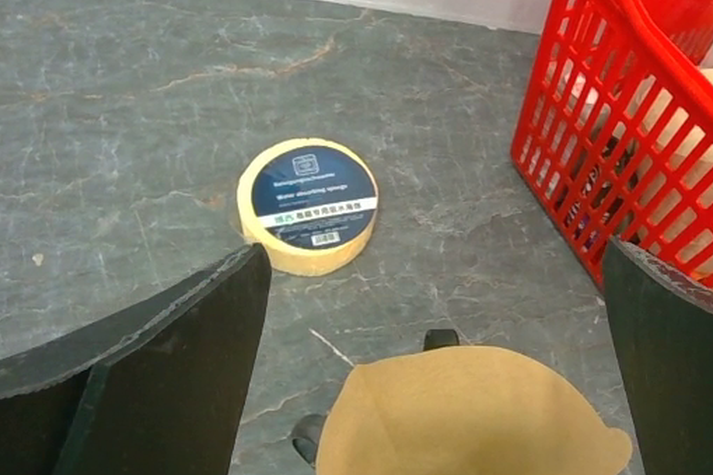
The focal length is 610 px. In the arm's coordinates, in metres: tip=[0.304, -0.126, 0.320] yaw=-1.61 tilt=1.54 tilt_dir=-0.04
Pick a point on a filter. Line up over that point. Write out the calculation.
Filter: pixel (464, 436)
Going straight down, the gripper lands at: (368, 420)
Error right in the picture ≈ 0.045 m
Error up in the picture ≈ 0.001 m
Picture right, in the arm's axes = (cos(yaw), sin(yaw)) = (cos(-1.61), sin(-1.61)) = (-0.039, -0.999)
Picture up, in the arm's axes = (-sin(yaw), cos(yaw)) = (0.999, -0.039)
Move = error right × picture right + error up × picture up = 0.045 × (-0.039, -0.999) + 0.001 × (0.999, -0.039) = (-0.001, -0.045) m
Goal = tip + move = (0.304, -0.126) + (-0.001, -0.045) = (0.303, -0.171) m
Distance to move = √((-0.001)² + (-0.045)²) = 0.045 m
Lined up before moving (within 0.02 m)? 0.045 ≥ 0.02, so no
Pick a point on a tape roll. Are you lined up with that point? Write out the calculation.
Tape roll: pixel (307, 203)
Going straight down, the gripper lands at: (368, 420)
Error right in the picture ≈ -0.046 m
Error up in the picture ≈ 0.193 m
Picture right, in the arm's axes = (cos(yaw), sin(yaw)) = (cos(-1.61), sin(-1.61)) = (-0.039, -0.999)
Picture up, in the arm's axes = (-sin(yaw), cos(yaw)) = (0.999, -0.039)
Move = error right × picture right + error up × picture up = -0.046 × (-0.039, -0.999) + 0.193 × (0.999, -0.039) = (0.195, 0.038) m
Goal = tip + move = (0.304, -0.126) + (0.195, 0.038) = (0.499, -0.088) m
Distance to move = √(0.195² + 0.038²) = 0.199 m
Lined up (within 0.02 m)? 0.199 ≥ 0.02, so no
